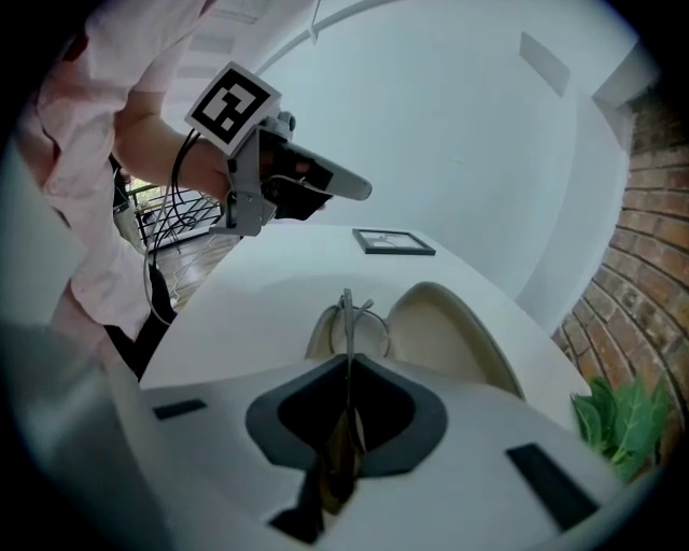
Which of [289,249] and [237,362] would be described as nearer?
[237,362]

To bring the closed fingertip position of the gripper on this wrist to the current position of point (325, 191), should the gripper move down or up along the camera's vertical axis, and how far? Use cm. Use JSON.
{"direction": "up", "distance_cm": 14.1}

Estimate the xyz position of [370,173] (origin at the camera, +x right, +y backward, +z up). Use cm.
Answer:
(10.9, -72.8, 50.5)

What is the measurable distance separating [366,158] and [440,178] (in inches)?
14.91

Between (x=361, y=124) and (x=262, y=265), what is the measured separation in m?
0.86

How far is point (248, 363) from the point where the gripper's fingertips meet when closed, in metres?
0.10

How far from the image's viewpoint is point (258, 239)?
0.39 m

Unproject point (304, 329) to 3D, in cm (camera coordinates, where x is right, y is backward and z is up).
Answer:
(-5.3, -18.1, -6.5)

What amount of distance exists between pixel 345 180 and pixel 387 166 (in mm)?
680

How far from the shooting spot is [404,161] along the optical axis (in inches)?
24.01

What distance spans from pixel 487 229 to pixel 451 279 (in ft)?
1.34

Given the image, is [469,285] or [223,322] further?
[469,285]

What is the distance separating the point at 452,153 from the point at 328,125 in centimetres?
71.8

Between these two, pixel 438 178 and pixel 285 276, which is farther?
pixel 438 178

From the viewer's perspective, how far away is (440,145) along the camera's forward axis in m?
0.49

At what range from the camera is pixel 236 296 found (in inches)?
8.28

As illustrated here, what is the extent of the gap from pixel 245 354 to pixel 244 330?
3.3 centimetres

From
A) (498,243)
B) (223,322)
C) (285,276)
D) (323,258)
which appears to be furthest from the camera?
(498,243)

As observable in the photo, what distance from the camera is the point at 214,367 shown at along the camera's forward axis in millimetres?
122

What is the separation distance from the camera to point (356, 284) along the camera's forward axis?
26.6cm

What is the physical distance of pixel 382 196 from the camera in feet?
2.42

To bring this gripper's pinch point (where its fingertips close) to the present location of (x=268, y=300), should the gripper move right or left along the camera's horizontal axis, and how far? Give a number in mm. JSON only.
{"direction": "left", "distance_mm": 106}

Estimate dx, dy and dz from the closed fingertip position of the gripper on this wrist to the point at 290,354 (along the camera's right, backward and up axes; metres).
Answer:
(-0.054, -0.046, -0.029)

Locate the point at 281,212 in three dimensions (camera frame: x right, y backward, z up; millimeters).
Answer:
(-86, -191, 80)

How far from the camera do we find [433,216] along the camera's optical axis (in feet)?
2.05

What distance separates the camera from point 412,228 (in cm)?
70.1

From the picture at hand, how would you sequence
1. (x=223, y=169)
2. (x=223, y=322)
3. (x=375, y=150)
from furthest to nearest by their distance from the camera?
(x=375, y=150) → (x=223, y=322) → (x=223, y=169)
